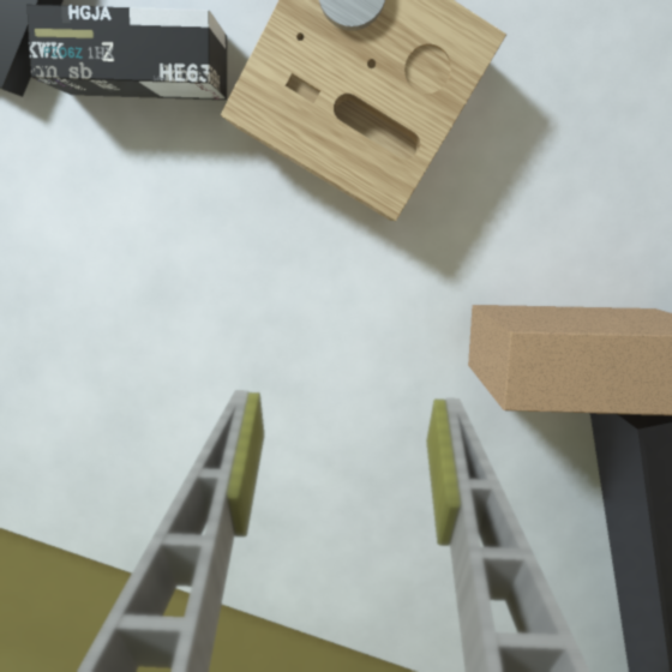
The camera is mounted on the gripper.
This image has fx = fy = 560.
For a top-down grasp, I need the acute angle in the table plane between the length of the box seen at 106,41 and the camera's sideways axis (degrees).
2
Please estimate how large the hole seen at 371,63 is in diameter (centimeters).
0.5
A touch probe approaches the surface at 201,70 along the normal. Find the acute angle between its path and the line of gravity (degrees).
0
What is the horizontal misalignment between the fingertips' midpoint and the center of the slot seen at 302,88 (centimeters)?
11.9
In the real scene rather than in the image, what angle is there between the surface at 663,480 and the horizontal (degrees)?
0
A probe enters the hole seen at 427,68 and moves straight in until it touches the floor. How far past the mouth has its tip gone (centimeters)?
0.3
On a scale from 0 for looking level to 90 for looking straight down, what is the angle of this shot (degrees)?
78
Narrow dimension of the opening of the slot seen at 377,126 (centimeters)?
1.7
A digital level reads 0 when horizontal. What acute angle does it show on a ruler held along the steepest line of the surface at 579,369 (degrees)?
0
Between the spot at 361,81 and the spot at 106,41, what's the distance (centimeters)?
15.2
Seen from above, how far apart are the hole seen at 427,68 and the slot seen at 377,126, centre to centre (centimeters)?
4.3
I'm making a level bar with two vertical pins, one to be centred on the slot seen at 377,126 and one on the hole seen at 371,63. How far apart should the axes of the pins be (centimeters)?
3.5
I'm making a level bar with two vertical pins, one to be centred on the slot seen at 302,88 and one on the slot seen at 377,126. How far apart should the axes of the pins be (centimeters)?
4.9
